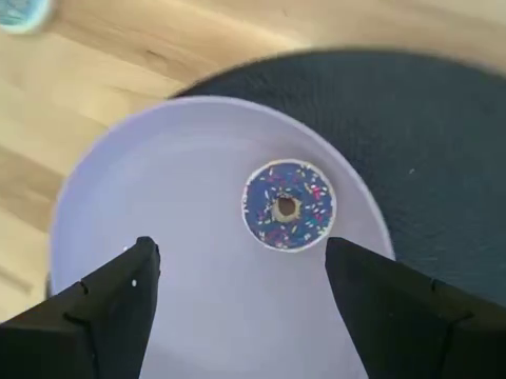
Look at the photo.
[request] How far forward must the end effector still travel before its fingertips come level with the blue iced donut at (288, 195)? Give it in inches. Digits only.
[reply] 2.6
[request] Is the blue iced donut at (288, 195) on the gripper's right or left side?
[reply] right
